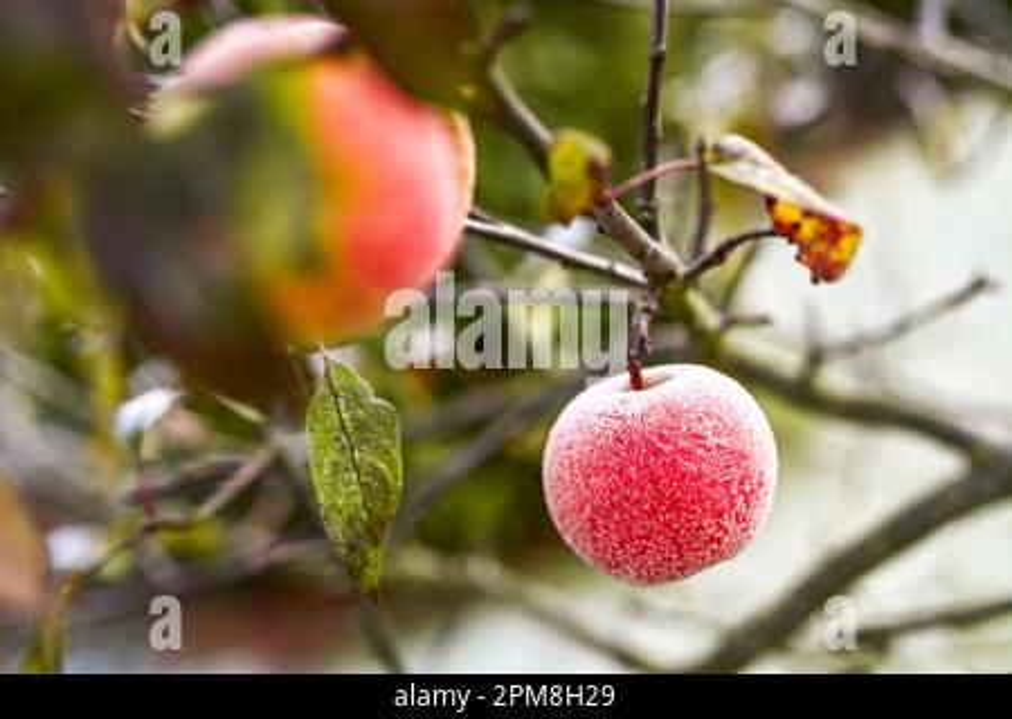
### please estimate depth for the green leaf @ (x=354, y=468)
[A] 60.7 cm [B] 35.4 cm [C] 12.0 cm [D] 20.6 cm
[A] 60.7 cm

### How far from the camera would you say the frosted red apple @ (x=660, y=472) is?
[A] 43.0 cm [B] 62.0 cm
[B] 62.0 cm

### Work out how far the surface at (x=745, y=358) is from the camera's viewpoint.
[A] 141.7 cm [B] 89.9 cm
[B] 89.9 cm

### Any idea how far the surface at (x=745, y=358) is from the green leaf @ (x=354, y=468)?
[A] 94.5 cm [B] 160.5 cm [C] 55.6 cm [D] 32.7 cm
[D] 32.7 cm

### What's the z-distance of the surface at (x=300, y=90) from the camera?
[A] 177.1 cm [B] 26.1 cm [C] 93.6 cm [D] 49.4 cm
[D] 49.4 cm

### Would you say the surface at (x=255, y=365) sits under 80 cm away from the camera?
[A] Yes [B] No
[A] Yes

